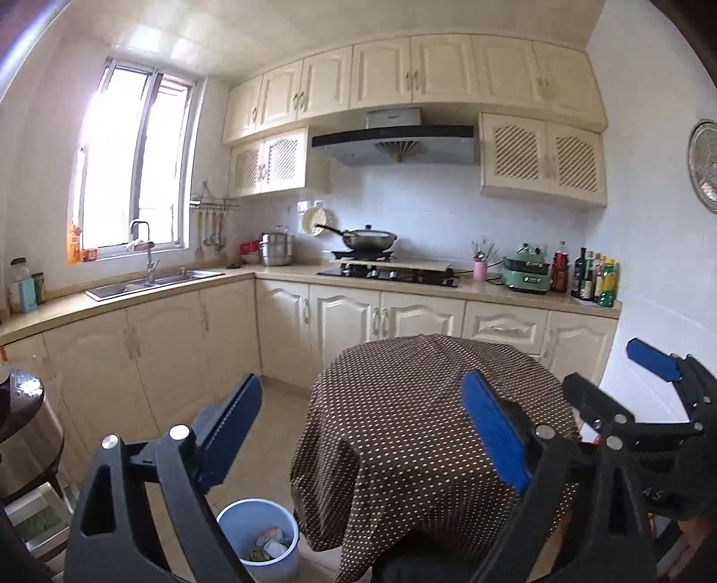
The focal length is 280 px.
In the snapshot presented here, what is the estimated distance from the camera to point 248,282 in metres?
1.57

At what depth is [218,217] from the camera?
1.87 metres

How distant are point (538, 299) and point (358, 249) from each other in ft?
3.30

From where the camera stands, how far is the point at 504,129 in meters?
1.15

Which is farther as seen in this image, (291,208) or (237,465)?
(291,208)

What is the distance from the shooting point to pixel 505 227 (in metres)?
1.54

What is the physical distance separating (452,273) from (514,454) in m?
1.51

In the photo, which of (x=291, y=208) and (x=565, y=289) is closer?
(x=565, y=289)

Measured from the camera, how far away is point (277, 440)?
1.26m

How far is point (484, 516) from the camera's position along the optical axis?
32.2 cm

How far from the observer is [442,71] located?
1087 millimetres

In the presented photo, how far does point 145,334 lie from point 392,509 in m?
1.18

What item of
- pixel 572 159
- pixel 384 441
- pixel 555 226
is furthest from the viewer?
pixel 555 226

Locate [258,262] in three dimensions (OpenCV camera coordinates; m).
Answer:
(-0.792, -0.291, 2.027)

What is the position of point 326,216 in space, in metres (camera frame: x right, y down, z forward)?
(-0.255, -0.611, 1.953)

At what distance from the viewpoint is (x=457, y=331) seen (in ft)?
4.04

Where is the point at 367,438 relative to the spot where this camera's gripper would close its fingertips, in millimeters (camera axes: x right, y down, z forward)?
(11, 180, 261)

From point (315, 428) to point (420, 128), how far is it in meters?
1.36

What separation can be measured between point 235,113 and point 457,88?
5.395ft

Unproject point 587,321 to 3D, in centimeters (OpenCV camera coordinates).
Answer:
(107.0, 10.2, 97.2)

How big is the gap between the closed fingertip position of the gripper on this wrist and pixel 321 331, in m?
1.41

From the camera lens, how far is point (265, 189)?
179.9 centimetres

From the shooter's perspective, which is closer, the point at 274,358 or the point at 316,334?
the point at 316,334

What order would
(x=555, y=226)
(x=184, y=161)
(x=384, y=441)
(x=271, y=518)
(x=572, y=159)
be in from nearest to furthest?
1. (x=384, y=441)
2. (x=271, y=518)
3. (x=572, y=159)
4. (x=555, y=226)
5. (x=184, y=161)

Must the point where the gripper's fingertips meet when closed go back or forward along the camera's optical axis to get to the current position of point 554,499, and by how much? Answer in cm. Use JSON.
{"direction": "back", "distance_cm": 8.4}

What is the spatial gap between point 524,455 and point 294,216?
2.22 meters

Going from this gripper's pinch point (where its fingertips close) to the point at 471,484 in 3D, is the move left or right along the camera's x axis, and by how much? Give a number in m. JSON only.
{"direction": "right", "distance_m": 0.158}
